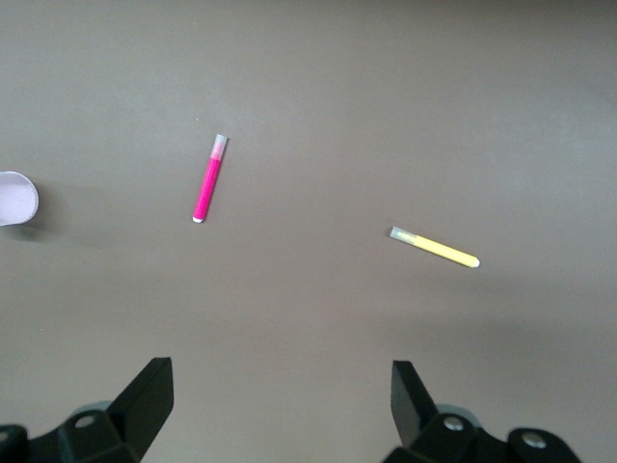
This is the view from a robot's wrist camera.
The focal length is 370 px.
<question>What's the lateral misalignment of the yellow pen relative to the jaws? Reply in plain English.</question>
<answer>I'd say 0.192 metres right.</answer>
<question>The yellow pen — how far ahead of the fingertips along the approach axis? Reply in plain English.</question>
<answer>The yellow pen is 0.374 metres ahead.</answer>
